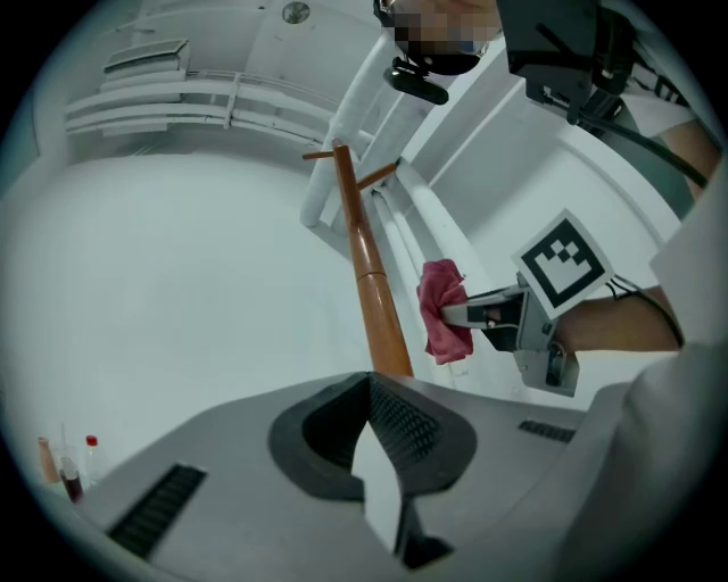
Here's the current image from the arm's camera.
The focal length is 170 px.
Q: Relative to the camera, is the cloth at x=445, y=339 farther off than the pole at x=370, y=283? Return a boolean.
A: True
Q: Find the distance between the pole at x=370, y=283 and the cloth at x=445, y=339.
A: Approx. 129 mm.
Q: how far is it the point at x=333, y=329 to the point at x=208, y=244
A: Approx. 626 mm.
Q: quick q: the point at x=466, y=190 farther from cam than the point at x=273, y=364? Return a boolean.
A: True
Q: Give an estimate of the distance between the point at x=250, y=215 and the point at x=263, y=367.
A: Approx. 704 mm.
